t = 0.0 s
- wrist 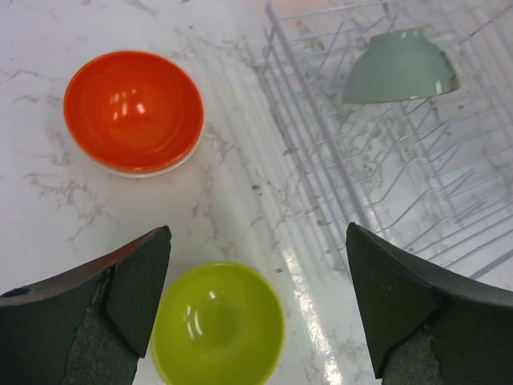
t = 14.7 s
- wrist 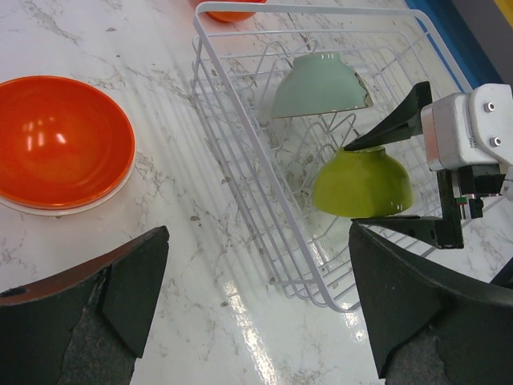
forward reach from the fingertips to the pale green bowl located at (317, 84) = 8.5 inches
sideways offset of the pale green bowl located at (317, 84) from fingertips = right 2.4 inches
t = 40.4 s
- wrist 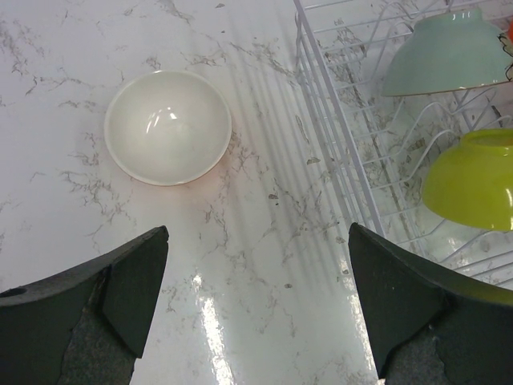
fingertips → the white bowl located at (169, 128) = 9.4 inches
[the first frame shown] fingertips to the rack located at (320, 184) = 9.5 inches
